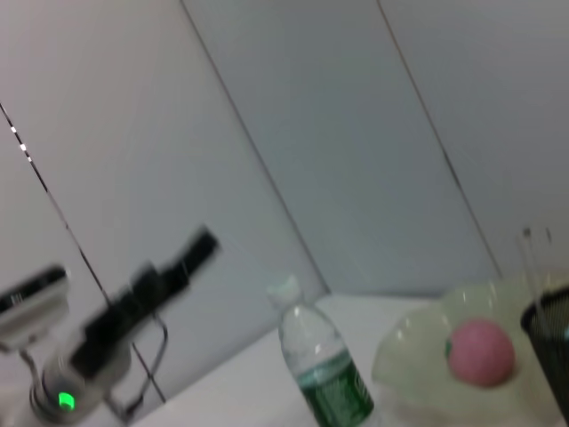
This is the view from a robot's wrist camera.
**Depth ordering question: pixel (275, 210) in front of pixel (552, 149) relative to the camera?**
No

**Need depth of pixel (250, 131) from the camera.**
About 98.8 centimeters

**I'd like the distance from the camera to pixel (553, 126).**
About 54.3 centimeters

